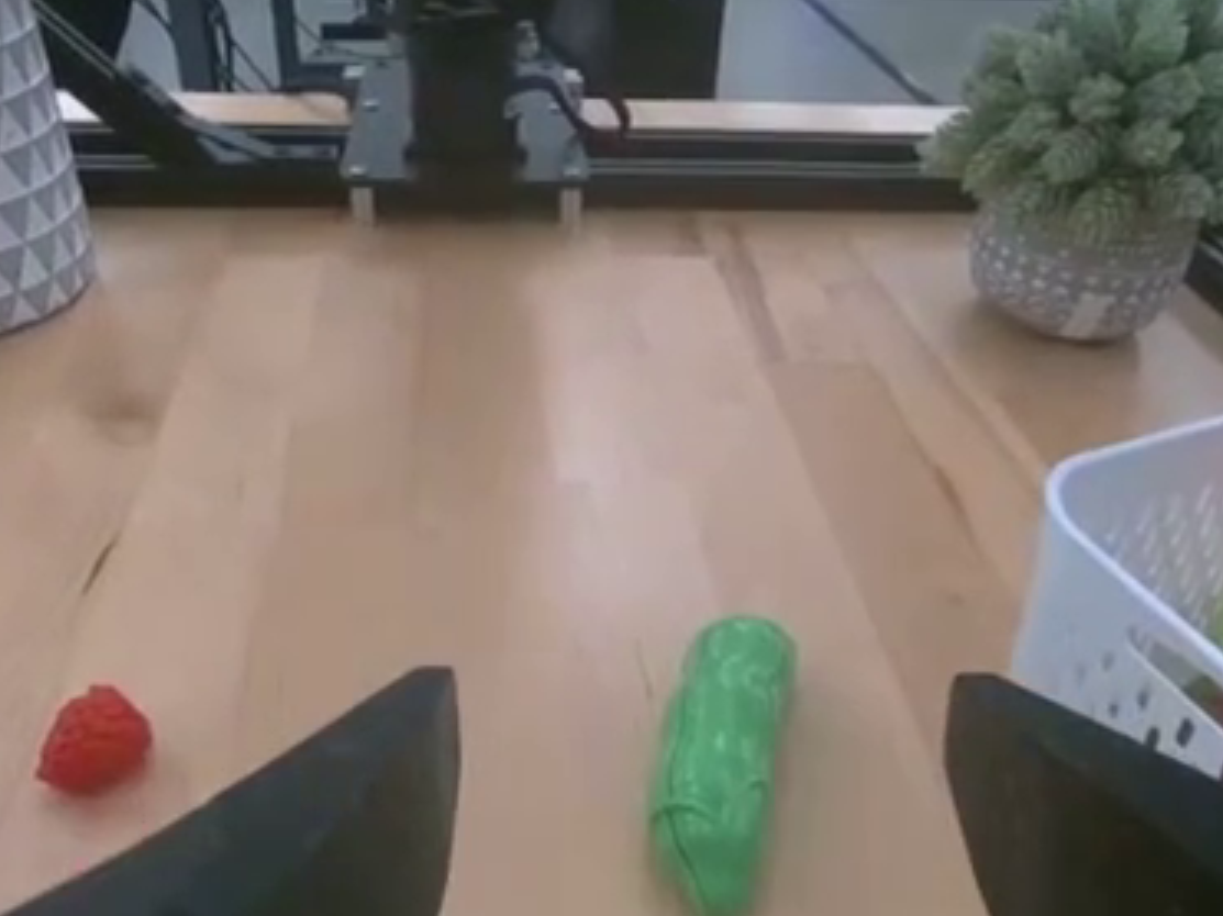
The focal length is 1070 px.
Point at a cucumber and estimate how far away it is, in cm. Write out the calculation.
Location: (720, 759)
Endpoints: (656, 759), (773, 778)
Span in the image = √((773 - 656)² + (778 - 759)²) = 119 px
True span ≈ 2.9 cm
Depth = focal length · true span / span in the image = 1070 · 2.9 / 119 = 26.1 cm
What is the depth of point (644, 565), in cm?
35.2
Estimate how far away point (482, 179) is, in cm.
54.6
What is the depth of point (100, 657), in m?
0.31
